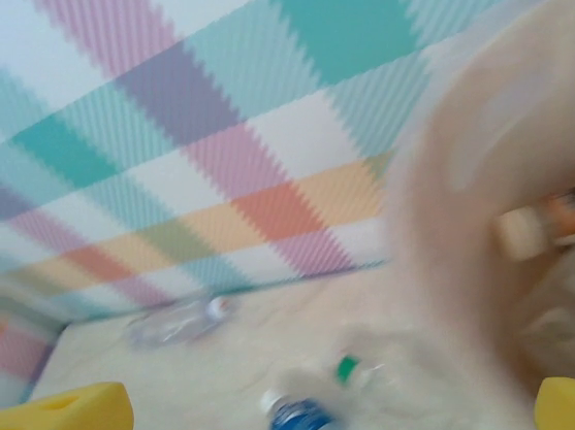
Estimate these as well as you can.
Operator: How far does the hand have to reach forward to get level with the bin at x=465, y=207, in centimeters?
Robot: 15.1
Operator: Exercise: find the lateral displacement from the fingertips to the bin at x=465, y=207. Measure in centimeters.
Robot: right: 7.8
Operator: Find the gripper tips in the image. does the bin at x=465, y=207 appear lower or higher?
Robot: higher
